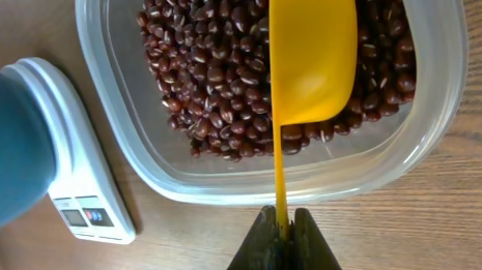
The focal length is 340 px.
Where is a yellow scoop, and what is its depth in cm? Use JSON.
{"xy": [312, 4], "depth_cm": 10.8}
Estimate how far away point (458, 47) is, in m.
0.079
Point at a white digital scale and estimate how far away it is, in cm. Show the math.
Position in the image: (84, 195)
Endpoints: (28, 58), (104, 241)
Size in the image = sqrt((104 - 28)^2 + (241 - 58)^2) = 198 px
True size ≈ 21.6 cm
Depth = focal length * true size / size in the image = 340 * 21.6 / 198 = 37.1 cm
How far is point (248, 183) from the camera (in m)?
0.127
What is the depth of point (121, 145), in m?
0.165
